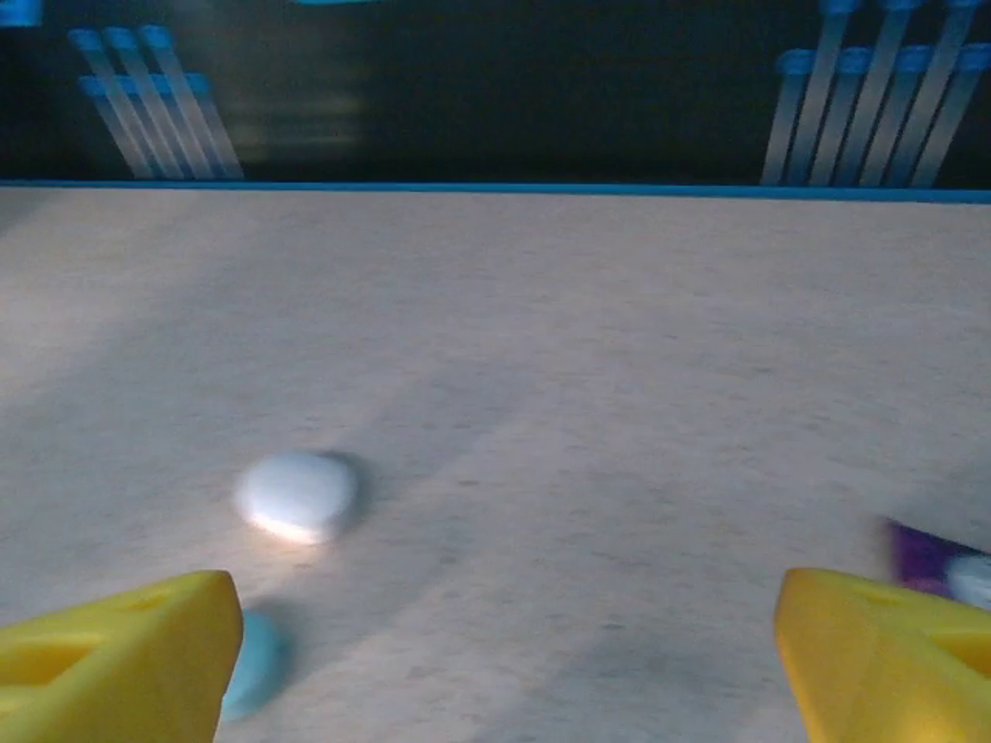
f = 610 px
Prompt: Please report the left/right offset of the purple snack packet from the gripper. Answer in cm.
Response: right 17.1cm

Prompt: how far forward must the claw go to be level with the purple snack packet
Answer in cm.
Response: 11.2cm

